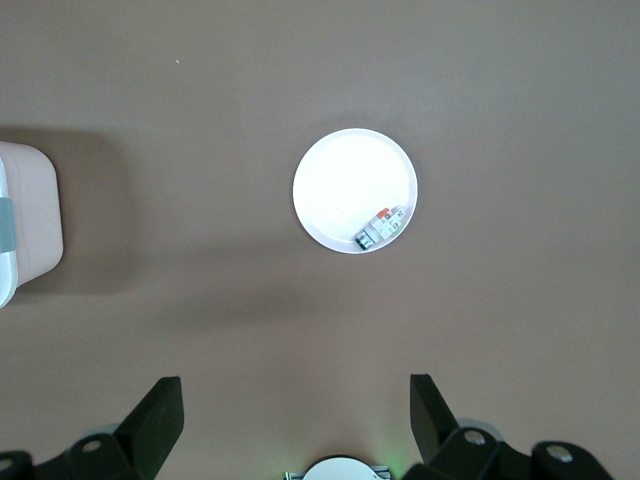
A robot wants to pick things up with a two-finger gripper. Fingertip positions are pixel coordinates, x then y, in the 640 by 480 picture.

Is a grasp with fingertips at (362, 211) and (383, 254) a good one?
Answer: Yes

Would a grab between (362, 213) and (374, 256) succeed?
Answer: Yes

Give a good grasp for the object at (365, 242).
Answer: [[310, 242], [324, 226]]

